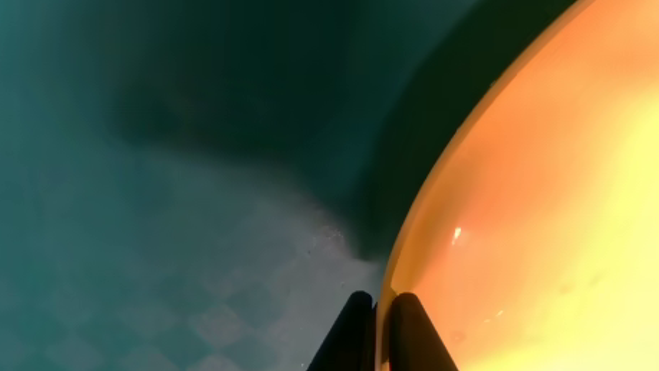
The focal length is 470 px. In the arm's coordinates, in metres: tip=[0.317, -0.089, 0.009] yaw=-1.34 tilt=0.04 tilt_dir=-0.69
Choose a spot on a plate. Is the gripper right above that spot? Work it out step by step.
Plate: at (639, 179)
Going straight down, the gripper lands at: (377, 268)
Error right in the image ≈ 0.063 m
Error up in the image ≈ 0.018 m
Image right, in the arm's axes = (cos(yaw), sin(yaw)) = (cos(-1.34), sin(-1.34)) = (0.229, -0.973)
Image up, in the arm's axes = (-sin(yaw), cos(yaw)) = (0.973, 0.229)
Move = error right * image right + error up * image up = 0.063 * (0.229, -0.973) + 0.018 * (0.973, 0.229) = (0.032, -0.057) m
Target = tip + move = (0.317, -0.089) + (0.032, -0.057) = (0.349, -0.146) m
Distance to move = sqrt(0.032^2 + (-0.057)^2) = 0.065 m
Lined up (within 0.02 m)? 0.065 >= 0.02, so no
